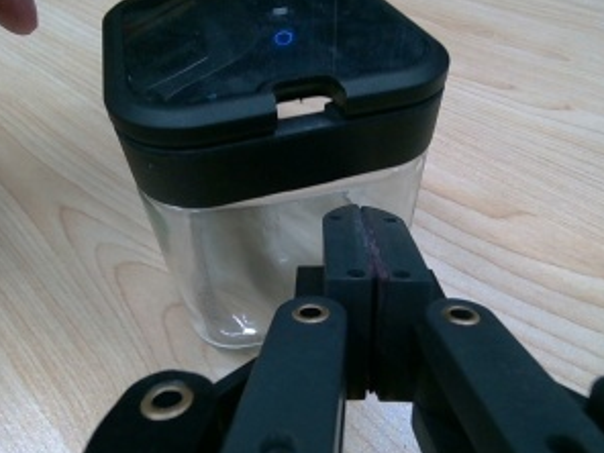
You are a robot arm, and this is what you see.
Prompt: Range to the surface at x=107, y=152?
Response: 220 millimeters

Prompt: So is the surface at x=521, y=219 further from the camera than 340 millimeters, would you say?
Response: nope

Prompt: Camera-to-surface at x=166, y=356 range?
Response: 144 millimeters

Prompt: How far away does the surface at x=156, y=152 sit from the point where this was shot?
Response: 85 millimeters

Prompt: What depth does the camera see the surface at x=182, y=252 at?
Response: 110 millimeters

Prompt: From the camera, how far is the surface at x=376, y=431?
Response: 125 millimeters

